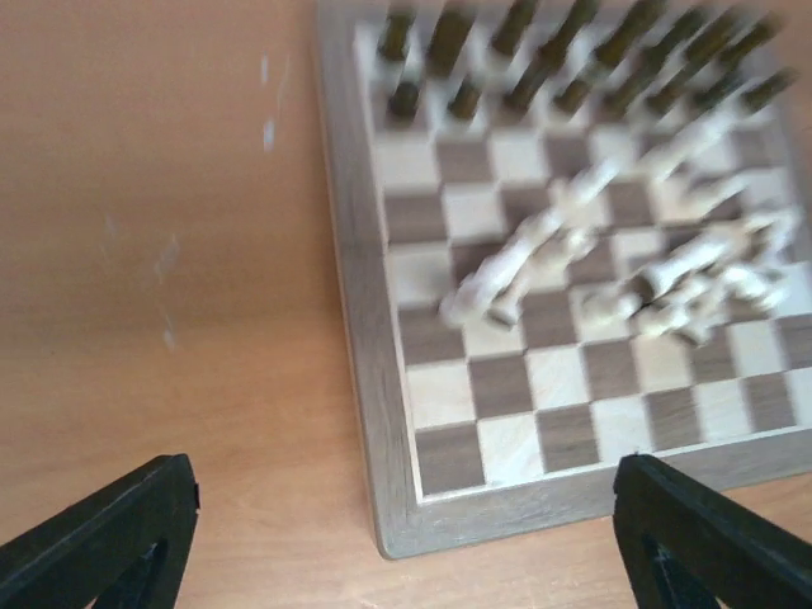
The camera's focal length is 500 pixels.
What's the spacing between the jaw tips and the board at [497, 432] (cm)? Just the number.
15.2
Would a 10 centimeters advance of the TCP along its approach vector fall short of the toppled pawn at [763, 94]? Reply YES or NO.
YES.
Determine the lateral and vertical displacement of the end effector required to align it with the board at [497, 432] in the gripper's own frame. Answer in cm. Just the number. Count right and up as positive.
(4.5, -8.3)
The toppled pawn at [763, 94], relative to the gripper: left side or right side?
right
